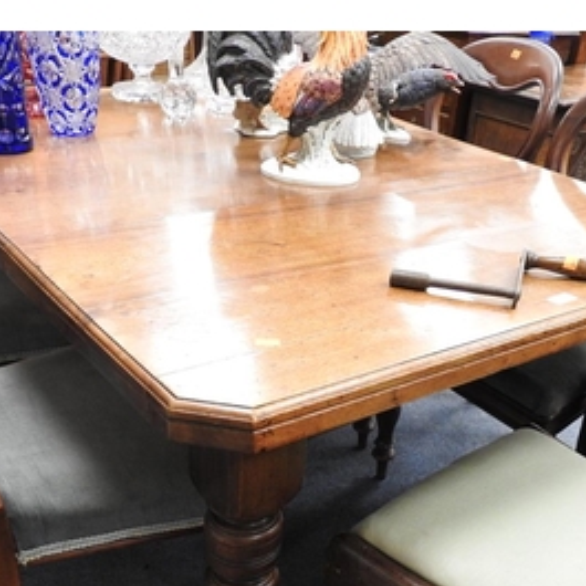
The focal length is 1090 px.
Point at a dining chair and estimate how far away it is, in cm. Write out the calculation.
Location: (507, 76)
Edges: (379, 478), (534, 40)
Size in pixels = sqrt((534 - 379)**2 + (478 - 40)**2) = 465 px
Real size ~ 93.6 cm
Depth = focal length * real size / size in pixels = 1090 * 93.6 / 465 = 219.4 cm
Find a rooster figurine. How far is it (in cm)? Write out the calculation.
Location: (297, 93)
Edges: (239, 32), (357, 178)
Size in pixels = sqrt((357 - 239)**2 + (178 - 32)**2) = 188 px
Real size ~ 29.4 cm
Depth = focal length * real size / size in pixels = 1090 * 29.4 / 188 = 170.5 cm
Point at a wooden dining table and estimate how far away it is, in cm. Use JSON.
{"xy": [308, 304], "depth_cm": 138.1}
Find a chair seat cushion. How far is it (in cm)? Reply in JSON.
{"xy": [549, 545], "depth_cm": 143.4}
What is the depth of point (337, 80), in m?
1.612
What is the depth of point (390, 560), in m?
1.447
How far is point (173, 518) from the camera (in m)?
1.527
